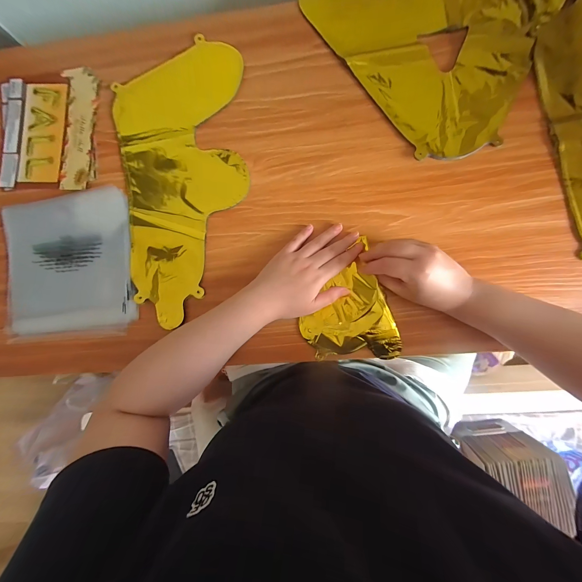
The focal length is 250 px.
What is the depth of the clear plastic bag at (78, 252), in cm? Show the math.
Endpoints: (63, 195), (77, 332)
Real span: about 21.6 cm
Apparent span = sqrt((77 - 63)^2 + (332 - 195)^2) = 138 px
Distance = focal length * real span / apparent span = 250 * 21.6 / 138 = 39.1 cm
